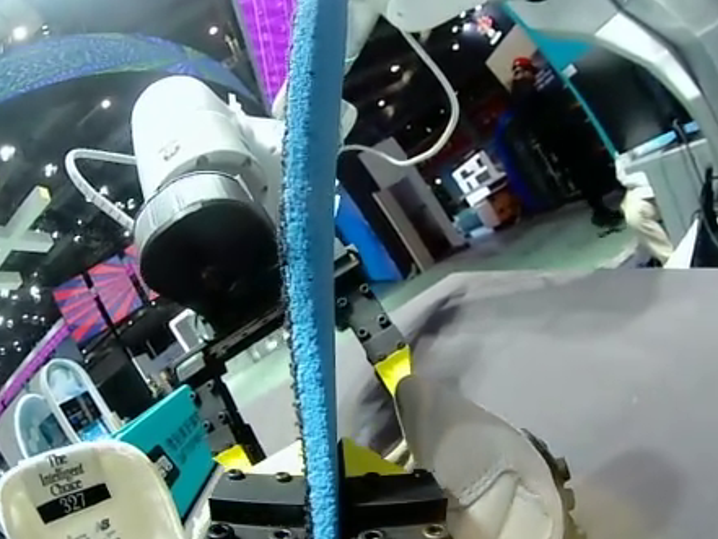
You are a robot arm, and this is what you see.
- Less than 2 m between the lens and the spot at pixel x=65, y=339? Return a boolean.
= false
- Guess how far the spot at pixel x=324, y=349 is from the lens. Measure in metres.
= 0.065
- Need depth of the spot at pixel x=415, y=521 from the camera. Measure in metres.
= 0.067
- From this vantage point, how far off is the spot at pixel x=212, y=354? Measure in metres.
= 0.187
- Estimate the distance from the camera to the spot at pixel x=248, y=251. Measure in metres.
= 0.165
